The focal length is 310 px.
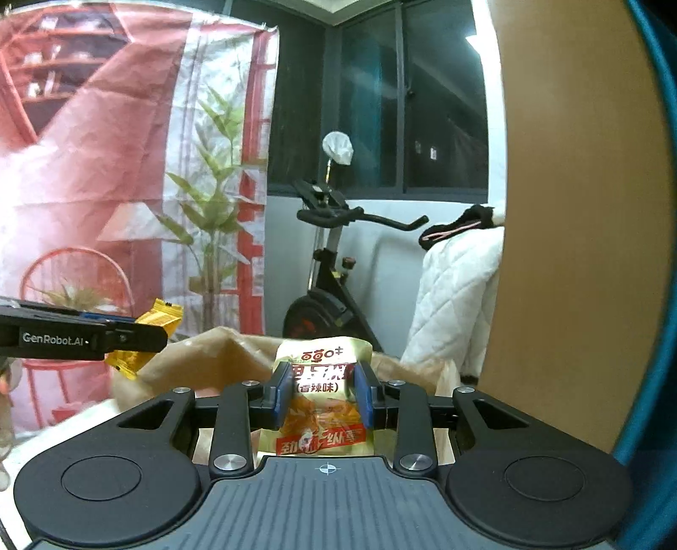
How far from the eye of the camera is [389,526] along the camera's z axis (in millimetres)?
41

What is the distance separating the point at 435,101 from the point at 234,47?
1.02 m

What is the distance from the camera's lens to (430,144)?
4.647ft

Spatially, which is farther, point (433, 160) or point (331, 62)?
point (331, 62)

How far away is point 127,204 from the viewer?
33.74 inches

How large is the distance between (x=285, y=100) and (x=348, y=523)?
6.696ft

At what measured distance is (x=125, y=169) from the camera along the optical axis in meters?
0.82

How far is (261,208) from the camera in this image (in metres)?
1.18

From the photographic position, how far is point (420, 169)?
148.1cm

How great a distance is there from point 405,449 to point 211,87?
1259mm

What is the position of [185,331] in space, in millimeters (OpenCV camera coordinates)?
(-516, 136, 1092)

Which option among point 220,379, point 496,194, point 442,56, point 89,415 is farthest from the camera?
point 442,56

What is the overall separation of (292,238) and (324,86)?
113.7 cm

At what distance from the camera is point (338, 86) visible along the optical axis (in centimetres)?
177.3

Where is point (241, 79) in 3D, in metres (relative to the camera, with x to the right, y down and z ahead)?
(-0.326, -0.841, 0.995)

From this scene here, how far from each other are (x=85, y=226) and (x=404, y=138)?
1524 millimetres

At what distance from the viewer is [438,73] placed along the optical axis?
4.242 ft

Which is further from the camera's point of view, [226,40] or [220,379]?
[226,40]

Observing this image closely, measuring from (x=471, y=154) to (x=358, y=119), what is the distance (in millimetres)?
782

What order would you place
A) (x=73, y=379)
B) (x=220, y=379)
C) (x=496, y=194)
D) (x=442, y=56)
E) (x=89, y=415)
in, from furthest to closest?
(x=442, y=56) > (x=496, y=194) > (x=73, y=379) > (x=89, y=415) > (x=220, y=379)

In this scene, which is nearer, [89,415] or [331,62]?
[89,415]

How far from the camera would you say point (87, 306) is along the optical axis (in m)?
0.83

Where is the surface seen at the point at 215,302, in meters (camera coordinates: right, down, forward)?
(-0.412, 0.027, 1.146)
